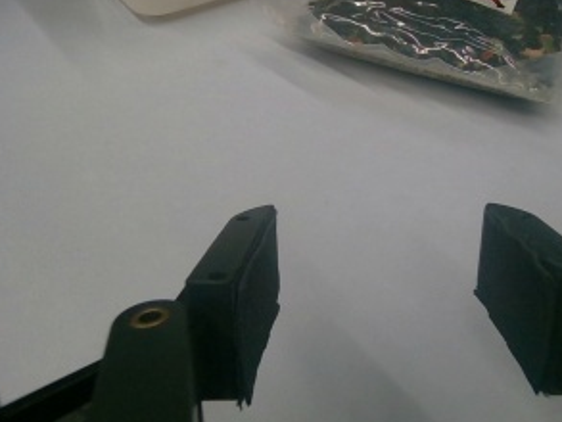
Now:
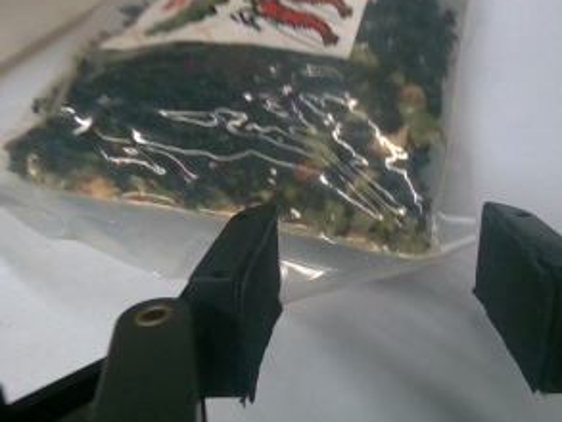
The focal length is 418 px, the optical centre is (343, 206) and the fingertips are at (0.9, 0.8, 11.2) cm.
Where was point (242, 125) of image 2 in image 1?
[456, 26]
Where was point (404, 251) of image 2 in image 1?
[539, 96]
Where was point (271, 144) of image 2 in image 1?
[471, 38]
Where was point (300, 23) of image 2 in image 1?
out of view
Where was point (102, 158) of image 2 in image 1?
[365, 31]
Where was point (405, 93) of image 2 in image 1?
[542, 36]
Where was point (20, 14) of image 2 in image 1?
out of view
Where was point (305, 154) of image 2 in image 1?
[489, 46]
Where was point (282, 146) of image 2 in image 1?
[477, 40]
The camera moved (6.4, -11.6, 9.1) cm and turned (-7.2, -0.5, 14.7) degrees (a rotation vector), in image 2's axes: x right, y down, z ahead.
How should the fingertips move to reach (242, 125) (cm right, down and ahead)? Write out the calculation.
Match in image 1: (456, 26)
Lens distortion: small
Corrected for the turn = (456, 26) rotated by (7.2, 0.5, -14.7) degrees = (408, -66)
Parallax in y = -66 − 125 = -191 px
Pixels from centre = -66 − 206 = -272 px
Depth = (focal length × move down − pixels from centre × move ahead) / parallax = (418 × (-11.6) − (-272) × 9.1) / (-191) = (-4848.8 − (-2475.2)) / (-191) = -2373.6 / (-191) = 12.4 cm
Right of the camera = (x − centre x) × depth / focal length = (242 − 343) × 12.4 / 418 = -3.0 cm
Down from the camera = (y − centre y) × depth / focal length = (125 − 206) × 12.4 / 418 = -2.4 cm
From the fingertips = (right, down, depth) − fingertips = (-3.0, -2.4, 12.4) − (0.9, 0.8, 11.2) = (-3.9, -3.2, 1.2) cm
Between the fingers? no
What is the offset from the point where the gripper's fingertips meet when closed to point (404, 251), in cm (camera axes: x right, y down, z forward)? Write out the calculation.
Match in image 1: (539, 96)
Lens distortion: small
Corrected for the turn = (539, 96) rotated by (7.2, 0.5, -14.7) degrees = (510, -13)
Parallax in y = -13 − 251 = -264 px
Pixels from centre = -13 − 206 = -219 px
Depth = (focal length × move down − pixels from centre × move ahead) / parallax = (418 × (-11.6) − (-219) × 9.1) / (-264) = (-4848.8 − (-1992.9)) / (-264) = -2855.9 / (-264) = 10.8 cm
Right of the camera = (x − centre x) × depth / focal length = (404 − 343) × 10.8 / 418 = 1.6 cm
Down from the camera = (y − centre y) × depth / focal length = (251 − 206) × 10.8 / 418 = 1.2 cm
From the fingertips = (right, down, depth) − fingertips = (1.6, 1.2, 10.8) − (0.9, 0.8, 11.2) = (0.7, 0.4, -0.4) cm
Between the fingers? yes
